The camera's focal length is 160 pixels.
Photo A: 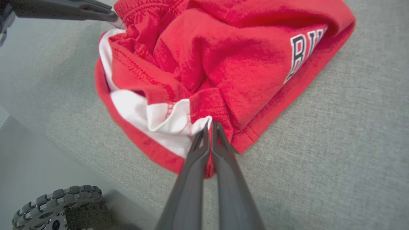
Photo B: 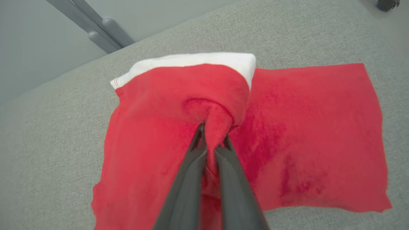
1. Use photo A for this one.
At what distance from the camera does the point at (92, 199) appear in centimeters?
43 centimetres
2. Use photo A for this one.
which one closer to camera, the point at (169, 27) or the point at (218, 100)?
the point at (218, 100)
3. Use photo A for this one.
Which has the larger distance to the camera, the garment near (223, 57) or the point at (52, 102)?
the point at (52, 102)
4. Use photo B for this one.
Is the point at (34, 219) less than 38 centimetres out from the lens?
yes
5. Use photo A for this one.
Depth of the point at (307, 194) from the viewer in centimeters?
10 centimetres
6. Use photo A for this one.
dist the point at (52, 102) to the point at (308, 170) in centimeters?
34 centimetres
